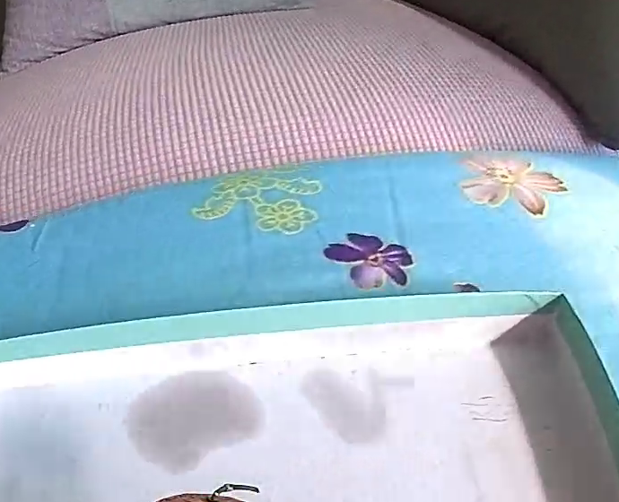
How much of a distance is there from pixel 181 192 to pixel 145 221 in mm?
37

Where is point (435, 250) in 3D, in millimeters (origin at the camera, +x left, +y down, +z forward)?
(-72, -3, 313)

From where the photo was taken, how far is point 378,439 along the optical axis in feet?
0.715

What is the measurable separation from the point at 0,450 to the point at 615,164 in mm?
483

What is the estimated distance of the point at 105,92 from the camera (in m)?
0.513

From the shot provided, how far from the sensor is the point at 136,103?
1.574ft

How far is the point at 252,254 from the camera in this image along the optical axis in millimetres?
312

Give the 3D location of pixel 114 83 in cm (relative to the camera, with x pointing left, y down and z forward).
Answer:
(18.8, -18.2, 52.8)

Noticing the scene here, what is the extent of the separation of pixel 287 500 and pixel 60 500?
96 mm

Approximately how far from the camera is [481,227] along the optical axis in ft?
1.084

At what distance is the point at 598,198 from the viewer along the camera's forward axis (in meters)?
0.364

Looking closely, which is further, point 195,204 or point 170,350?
point 195,204

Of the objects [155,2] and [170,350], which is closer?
[170,350]

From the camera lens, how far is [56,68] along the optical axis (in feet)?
2.004

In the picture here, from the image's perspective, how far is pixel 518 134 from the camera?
46.2 centimetres

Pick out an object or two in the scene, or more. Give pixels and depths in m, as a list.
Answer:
- tray (379,325): 0.247 m
- pink cover (200,101): 0.472 m

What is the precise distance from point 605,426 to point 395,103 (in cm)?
33.2

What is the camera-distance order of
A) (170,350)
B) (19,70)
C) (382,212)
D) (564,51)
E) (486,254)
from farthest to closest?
(19,70) → (564,51) → (382,212) → (486,254) → (170,350)
